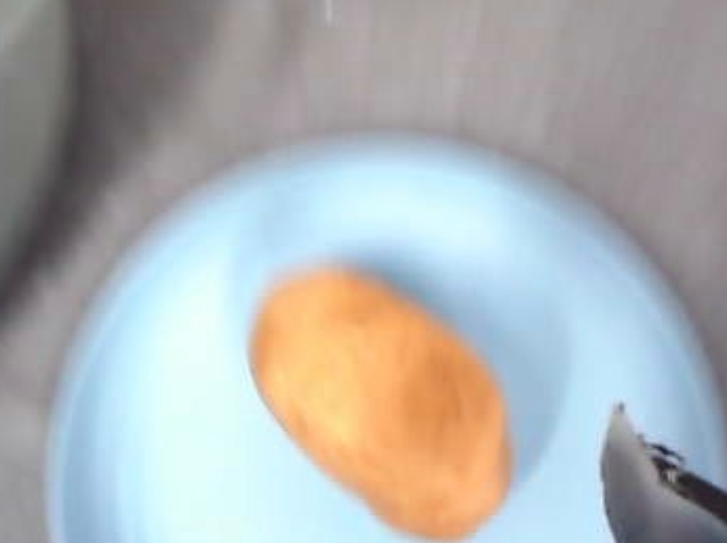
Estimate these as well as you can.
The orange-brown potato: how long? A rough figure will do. 3 inches
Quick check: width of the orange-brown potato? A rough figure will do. 2 inches
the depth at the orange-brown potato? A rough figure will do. 10 inches
